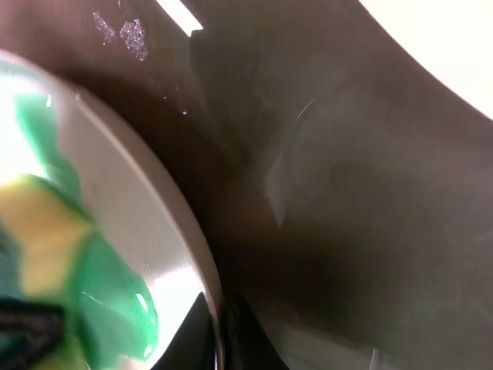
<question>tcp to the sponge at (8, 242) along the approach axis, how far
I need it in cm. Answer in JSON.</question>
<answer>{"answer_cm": 2.0}</answer>
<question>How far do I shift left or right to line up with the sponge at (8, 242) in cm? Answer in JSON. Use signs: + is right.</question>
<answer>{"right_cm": -7.1}</answer>
